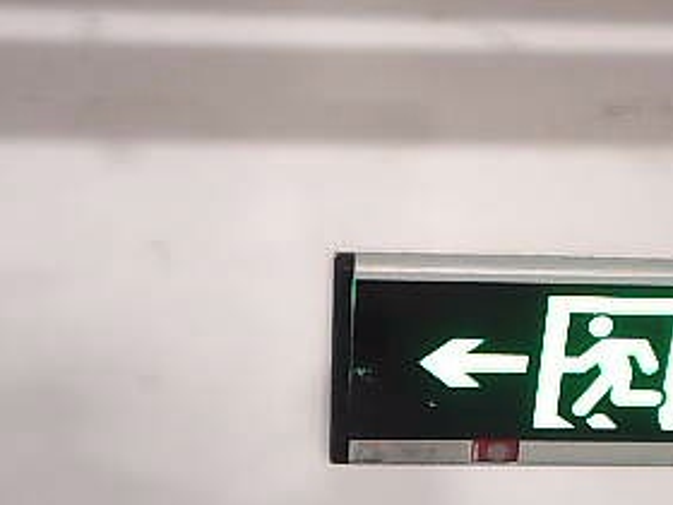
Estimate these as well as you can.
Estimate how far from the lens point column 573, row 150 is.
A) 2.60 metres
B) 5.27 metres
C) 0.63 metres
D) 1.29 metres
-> C
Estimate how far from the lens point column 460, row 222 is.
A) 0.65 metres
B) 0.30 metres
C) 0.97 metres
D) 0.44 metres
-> A
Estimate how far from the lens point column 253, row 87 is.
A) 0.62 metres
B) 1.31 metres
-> A
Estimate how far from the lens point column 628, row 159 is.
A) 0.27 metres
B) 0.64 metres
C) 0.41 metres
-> B
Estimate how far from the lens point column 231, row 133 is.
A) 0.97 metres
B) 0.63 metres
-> B
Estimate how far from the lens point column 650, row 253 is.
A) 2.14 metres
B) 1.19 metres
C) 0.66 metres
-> C
